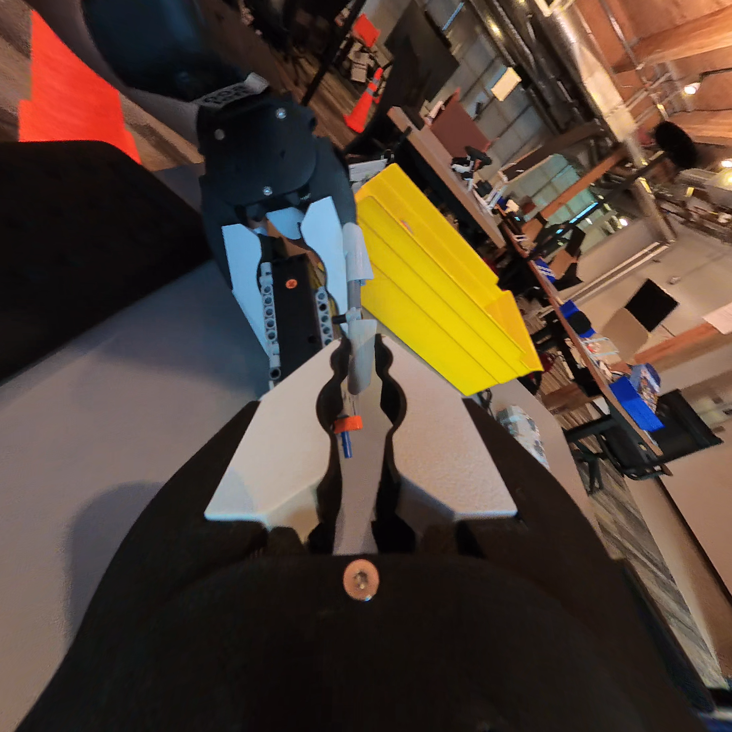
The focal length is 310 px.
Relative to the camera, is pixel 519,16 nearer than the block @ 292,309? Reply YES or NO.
NO
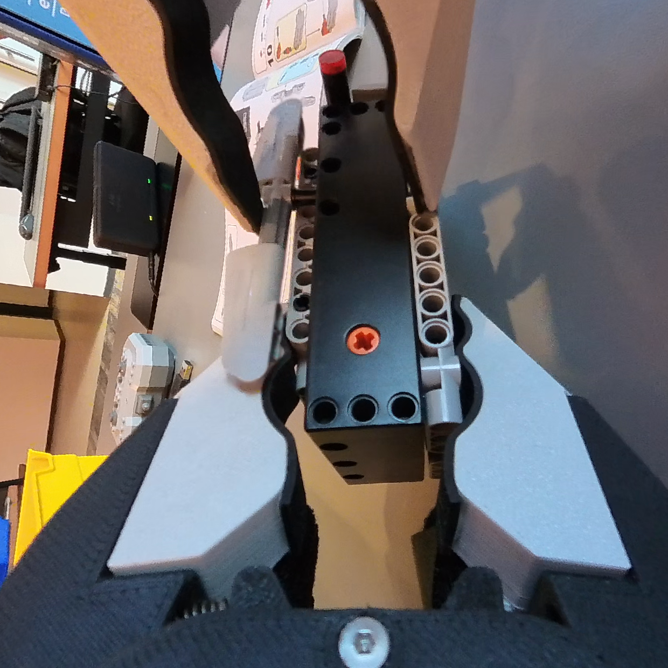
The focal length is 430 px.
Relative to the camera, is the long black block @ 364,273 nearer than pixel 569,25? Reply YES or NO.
YES
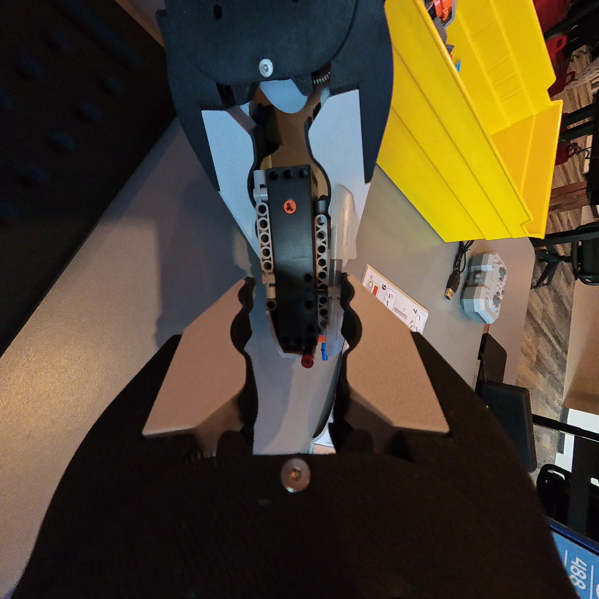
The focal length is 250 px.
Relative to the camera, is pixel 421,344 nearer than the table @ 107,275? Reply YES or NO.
YES
